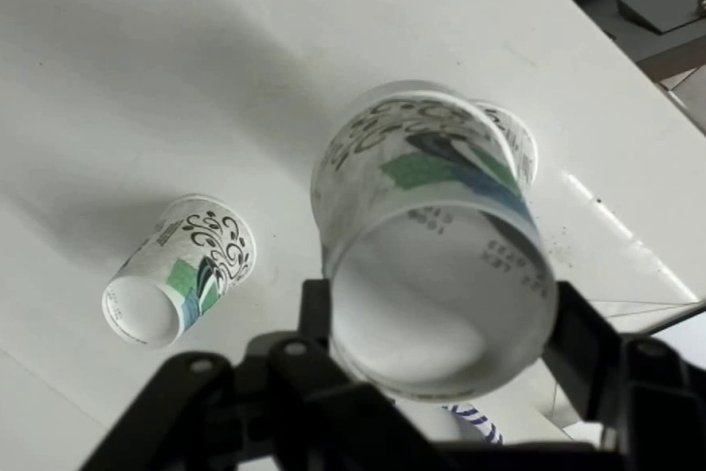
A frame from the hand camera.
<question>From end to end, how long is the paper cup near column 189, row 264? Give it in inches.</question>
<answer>5.1 inches</answer>
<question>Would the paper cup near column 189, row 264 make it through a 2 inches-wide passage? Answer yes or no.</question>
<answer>No</answer>
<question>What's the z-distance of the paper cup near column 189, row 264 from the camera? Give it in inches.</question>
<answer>16.2 inches</answer>
